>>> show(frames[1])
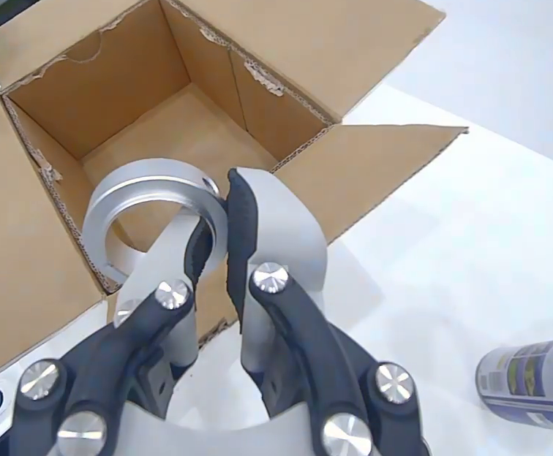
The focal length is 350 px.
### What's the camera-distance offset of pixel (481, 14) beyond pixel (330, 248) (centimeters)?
97.9

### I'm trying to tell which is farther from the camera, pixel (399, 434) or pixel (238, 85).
pixel (238, 85)

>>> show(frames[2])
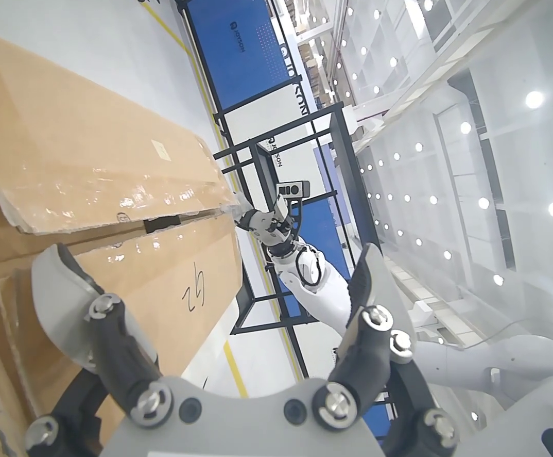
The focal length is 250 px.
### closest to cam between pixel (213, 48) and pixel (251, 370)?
pixel (251, 370)

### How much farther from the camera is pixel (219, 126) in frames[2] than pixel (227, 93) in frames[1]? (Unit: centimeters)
258.2

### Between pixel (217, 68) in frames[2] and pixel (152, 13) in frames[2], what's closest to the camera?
pixel (152, 13) in frames[2]

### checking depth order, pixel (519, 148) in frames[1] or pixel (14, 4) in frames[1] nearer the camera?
pixel (519, 148) in frames[1]

